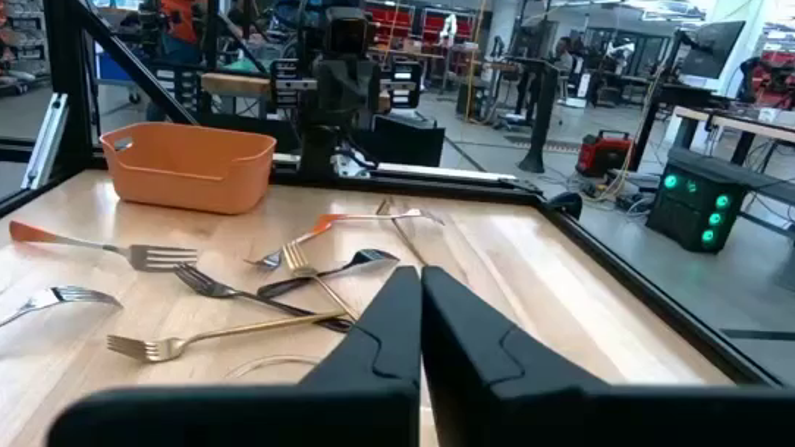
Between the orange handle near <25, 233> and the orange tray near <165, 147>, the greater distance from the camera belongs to the orange tray.
